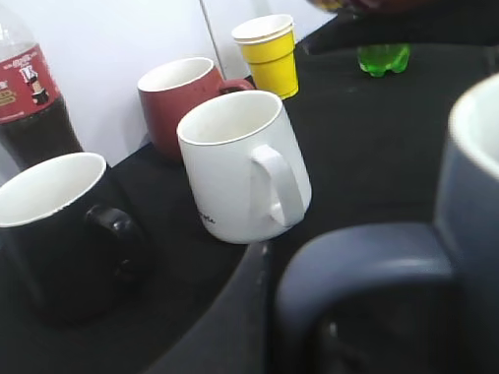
**Question:** Width of the white mug located at (240, 165) please. In m, please. Digits only.
**Answer:** 0.087

**Question:** Give the 3D distance separating the white mug located at (240, 165) and the black mug located at (53, 229). In m, please. Digits only.
**Answer:** 0.122

**Question:** Which is further into the scene, the red mug located at (181, 101) or the black mug located at (53, 229)?
**Answer:** red mug

